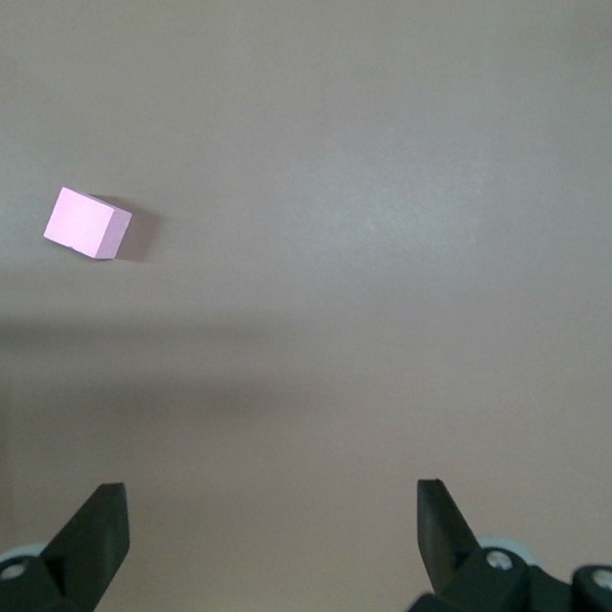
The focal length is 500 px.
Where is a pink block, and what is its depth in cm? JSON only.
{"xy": [89, 226], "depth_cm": 53.9}
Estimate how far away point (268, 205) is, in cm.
59.6
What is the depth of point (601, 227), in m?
0.596
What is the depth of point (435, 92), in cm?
57.8
